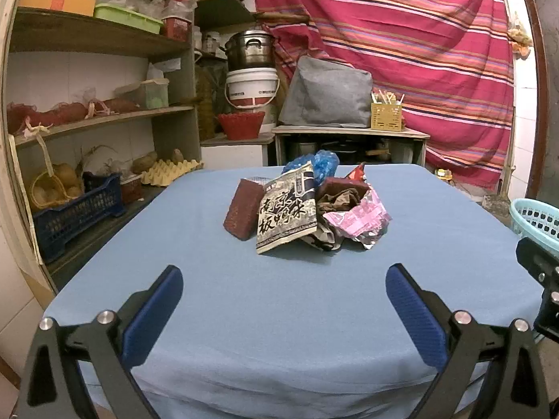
At what distance from the camera does the low cabinet appear in cm? Answer: 124.5 cm
Which is at less depth: the dark red block or the pink foil wrapper? Answer: The pink foil wrapper
I want the one farther from the camera, the table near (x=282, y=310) or the black-and-white snack bag. Answer: The black-and-white snack bag
What's the depth to the striped red curtain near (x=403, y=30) in cm? Answer: 113.9 cm
